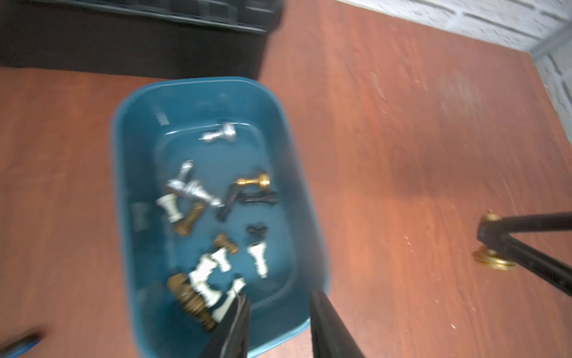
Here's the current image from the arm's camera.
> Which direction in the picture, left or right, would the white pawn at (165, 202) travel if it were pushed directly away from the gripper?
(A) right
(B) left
B
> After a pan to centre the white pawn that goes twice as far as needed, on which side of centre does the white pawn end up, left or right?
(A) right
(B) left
A
